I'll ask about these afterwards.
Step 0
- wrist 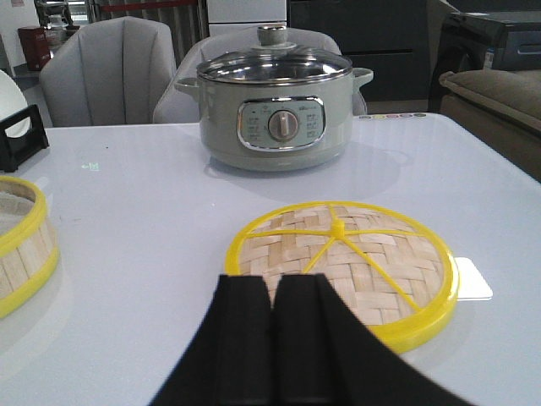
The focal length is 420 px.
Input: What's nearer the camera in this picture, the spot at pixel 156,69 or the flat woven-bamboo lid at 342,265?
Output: The flat woven-bamboo lid at 342,265.
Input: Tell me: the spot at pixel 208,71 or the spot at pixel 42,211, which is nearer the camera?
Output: The spot at pixel 42,211.
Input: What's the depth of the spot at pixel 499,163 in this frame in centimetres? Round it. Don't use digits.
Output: Sixty-four centimetres.
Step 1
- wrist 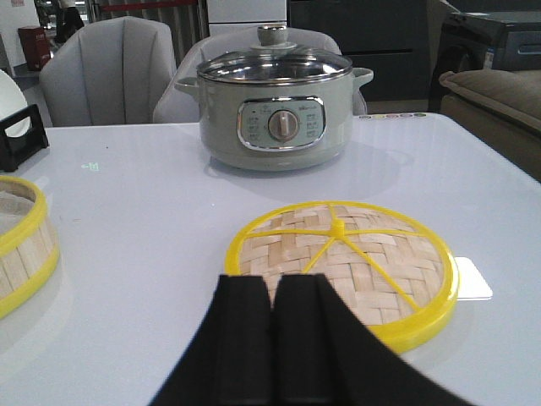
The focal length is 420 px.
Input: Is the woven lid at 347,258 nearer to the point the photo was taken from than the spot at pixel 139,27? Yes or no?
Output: Yes.
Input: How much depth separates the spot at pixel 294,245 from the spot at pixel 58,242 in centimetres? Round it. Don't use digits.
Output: Nine centimetres.
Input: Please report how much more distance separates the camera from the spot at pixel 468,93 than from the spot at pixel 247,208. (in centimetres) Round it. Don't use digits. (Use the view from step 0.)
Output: Ninety-three centimetres.
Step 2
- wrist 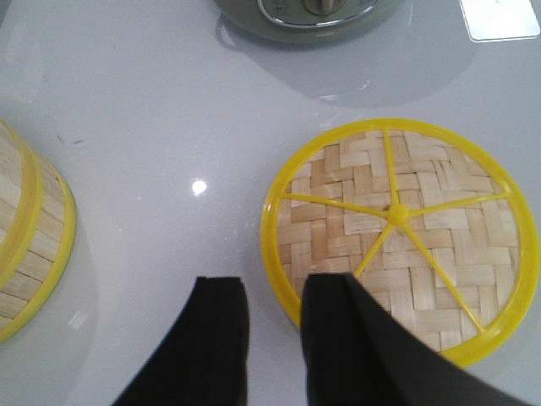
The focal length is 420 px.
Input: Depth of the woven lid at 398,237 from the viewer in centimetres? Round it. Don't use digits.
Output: Thirty-two centimetres.
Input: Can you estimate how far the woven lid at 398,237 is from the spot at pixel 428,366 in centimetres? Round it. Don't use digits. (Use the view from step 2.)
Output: Twenty-six centimetres.
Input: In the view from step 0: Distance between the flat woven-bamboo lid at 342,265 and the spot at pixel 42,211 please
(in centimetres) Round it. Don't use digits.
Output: Thirty centimetres.
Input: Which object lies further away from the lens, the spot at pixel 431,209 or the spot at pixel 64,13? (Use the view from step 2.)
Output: The spot at pixel 64,13.
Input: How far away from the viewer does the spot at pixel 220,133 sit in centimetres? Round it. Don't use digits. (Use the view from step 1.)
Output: Sixty centimetres.
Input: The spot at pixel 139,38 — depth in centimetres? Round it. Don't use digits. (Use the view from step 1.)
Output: One hundred forty-four centimetres.
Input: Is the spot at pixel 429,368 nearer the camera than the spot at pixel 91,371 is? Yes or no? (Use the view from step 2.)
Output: Yes.
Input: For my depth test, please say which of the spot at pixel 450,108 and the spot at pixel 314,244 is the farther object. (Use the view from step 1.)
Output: The spot at pixel 450,108.
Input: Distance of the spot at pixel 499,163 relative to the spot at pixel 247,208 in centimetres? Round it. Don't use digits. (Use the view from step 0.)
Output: Forty centimetres.
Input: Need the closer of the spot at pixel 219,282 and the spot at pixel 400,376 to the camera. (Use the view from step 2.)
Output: The spot at pixel 400,376.
